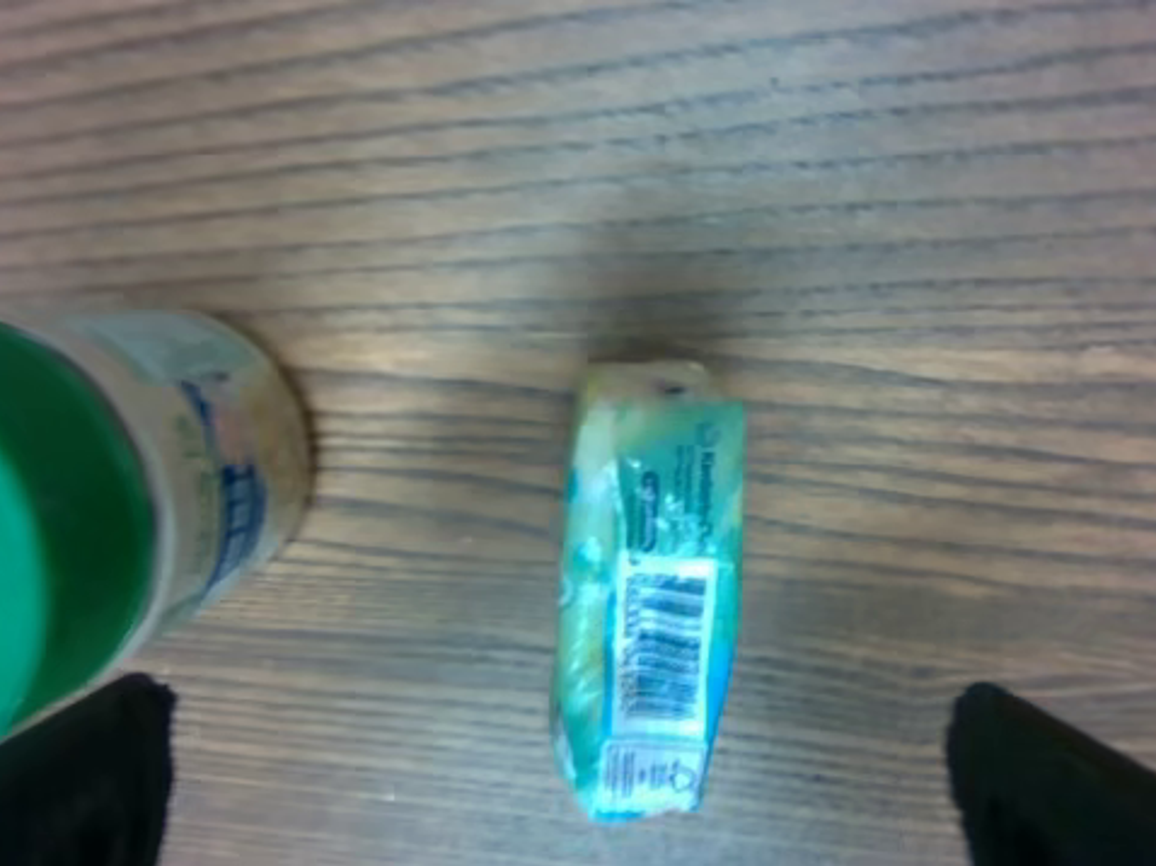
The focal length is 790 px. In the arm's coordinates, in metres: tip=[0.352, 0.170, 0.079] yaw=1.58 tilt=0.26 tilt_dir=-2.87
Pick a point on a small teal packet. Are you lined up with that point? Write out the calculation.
Small teal packet: pixel (654, 480)
Spot straight below the gripper: (593, 621)
Error right in the picture ≈ 0.009 m
Error up in the picture ≈ 0.022 m
Picture right, in the arm's axes = (cos(yaw), sin(yaw)) = (cos(1.58), sin(1.58)) = (-0.009, 1.000)
Picture up, in the arm's axes = (-sin(yaw), cos(yaw)) = (-1.000, -0.009)
Move = error right · picture right + error up · picture up = 0.009 · (-0.009, 1.000) + 0.022 · (-1.000, -0.009) = (-0.022, 0.009) m
Goal = tip + move = (0.352, 0.170) + (-0.022, 0.009) = (0.330, 0.179) m
Length of the move = √((-0.022)² + 0.009²) = 0.024 m
Lined up (within 0.02 m)? 0.024 ≥ 0.02, so no
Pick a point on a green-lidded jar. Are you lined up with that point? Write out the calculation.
Green-lidded jar: pixel (64, 451)
Spot straight below the gripper: (593, 621)
Error right in the picture ≈ -0.074 m
Error up in the picture ≈ 0.029 m
Picture right, in the arm's axes = (cos(yaw), sin(yaw)) = (cos(1.58), sin(1.58)) = (-0.009, 1.000)
Picture up, in the arm's axes = (-sin(yaw), cos(yaw)) = (-1.000, -0.009)
Move = error right · picture right + error up · picture up = -0.074 · (-0.009, 1.000) + 0.029 · (-1.000, -0.009) = (-0.028, -0.074) m
Goal = tip + move = (0.352, 0.170) + (-0.028, -0.074) = (0.324, 0.096) m
Length of the move = √((-0.028)² + (-0.074)²) = 0.079 m
Lined up (within 0.02 m)? 0.079 ≥ 0.02, so no
